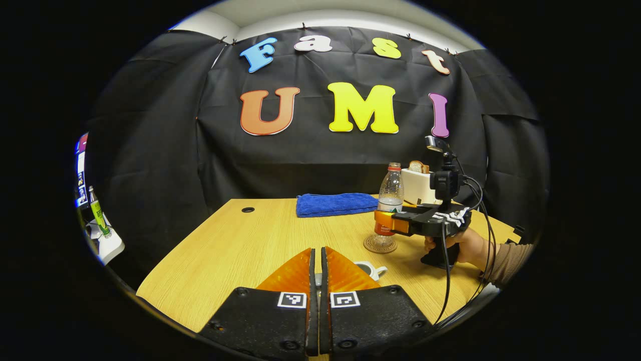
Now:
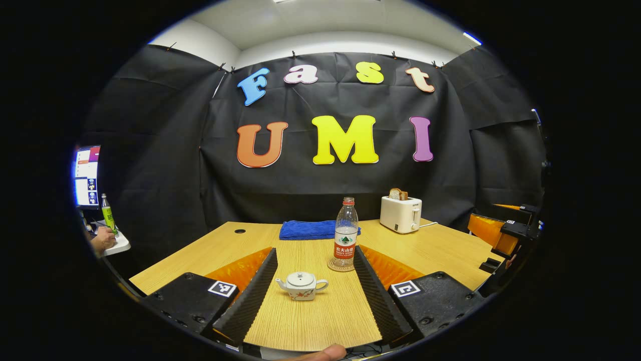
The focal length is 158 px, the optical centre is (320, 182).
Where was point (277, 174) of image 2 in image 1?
[287, 142]
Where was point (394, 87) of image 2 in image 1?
[412, 64]
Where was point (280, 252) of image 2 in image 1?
[305, 235]
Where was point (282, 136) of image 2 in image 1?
[293, 101]
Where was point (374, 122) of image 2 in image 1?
[394, 93]
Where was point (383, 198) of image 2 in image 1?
[404, 171]
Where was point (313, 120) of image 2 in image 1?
[329, 86]
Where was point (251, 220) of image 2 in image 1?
[258, 195]
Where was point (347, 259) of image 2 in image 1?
[388, 235]
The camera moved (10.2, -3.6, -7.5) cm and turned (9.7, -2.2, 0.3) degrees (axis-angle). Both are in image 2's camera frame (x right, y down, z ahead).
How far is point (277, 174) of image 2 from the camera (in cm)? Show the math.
In image 1: (287, 142)
Lens distortion: too large to triangulate
Depth by eye ≈ 77.1 cm
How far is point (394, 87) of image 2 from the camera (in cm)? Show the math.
In image 1: (412, 64)
Lens distortion: too large to triangulate
Depth by eye ≈ 71.8 cm
